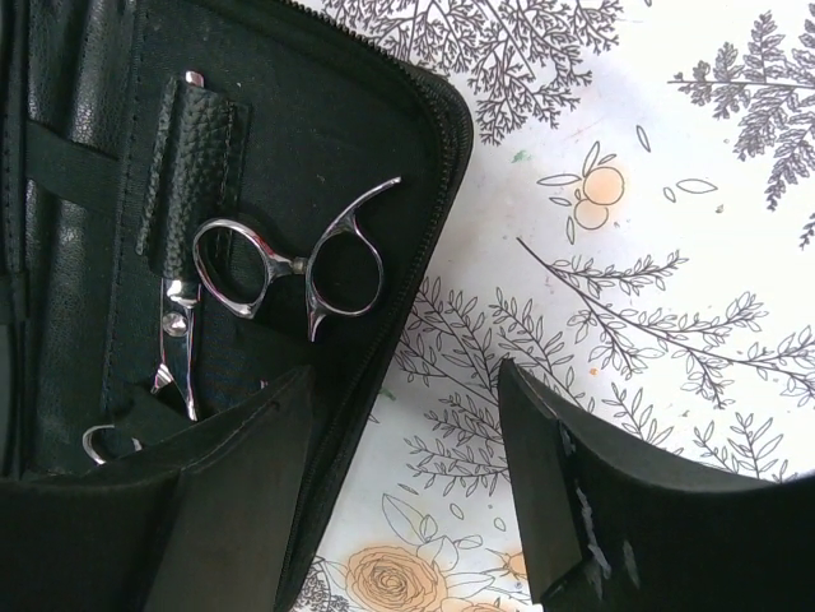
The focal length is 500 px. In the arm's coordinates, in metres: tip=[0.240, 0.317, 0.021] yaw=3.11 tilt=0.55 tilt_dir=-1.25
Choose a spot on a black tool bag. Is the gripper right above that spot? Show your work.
Black tool bag: pixel (159, 115)
Spot straight below the gripper: (409, 362)
Gap right in the image: about -0.065 m
Gap up in the image: about 0.073 m
Image right, in the arm's axes = (cos(yaw), sin(yaw)) = (cos(3.11), sin(3.11)) = (-1.000, 0.032)
Image up, in the arm's axes = (-sin(yaw), cos(yaw)) = (-0.032, -1.000)
Move = gap right * image right + gap up * image up = -0.065 * (-1.000, 0.032) + 0.073 * (-0.032, -1.000) = (0.063, -0.075) m
New position = tip + move = (0.240, 0.317) + (0.063, -0.075) = (0.303, 0.242) m
Length of the move = sqrt(0.063^2 + (-0.075)^2) = 0.098 m
Lined up (within 0.02 m)? 0.098 >= 0.02, so no
